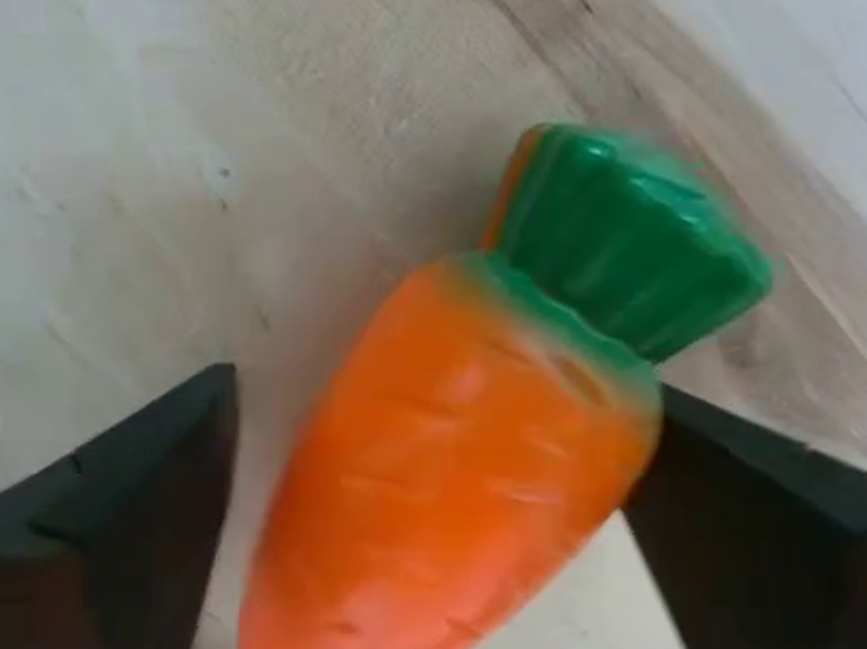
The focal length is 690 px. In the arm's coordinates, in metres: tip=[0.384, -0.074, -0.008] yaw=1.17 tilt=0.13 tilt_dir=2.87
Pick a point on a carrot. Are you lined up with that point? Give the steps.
Carrot: pixel (470, 430)
Going straight down, the gripper lands at: (437, 393)
Gap right in the picture ≈ 0.001 m
Gap up in the picture ≈ 0.011 m, ignoring height (the point only appears below the landing spot because of the viewpoint)
Picture right, in the arm's axes = (cos(yaw), sin(yaw)) = (cos(1.17), sin(1.17)) = (0.390, 0.921)
Picture up, in the arm's axes = (-sin(yaw), cos(yaw)) = (-0.921, 0.390)
Move = gap right × picture right + gap up × picture up = 0.001 × (0.390, 0.921) + 0.011 × (-0.921, 0.390) = (-0.010, 0.005) m
New position = tip + move = (0.384, -0.074) + (-0.010, 0.005) = (0.374, -0.069) m
Distance to move = √((-0.010)² + 0.005²) = 0.011 m
Lined up (within 0.02 m)? 0.011 < 0.02, so yes
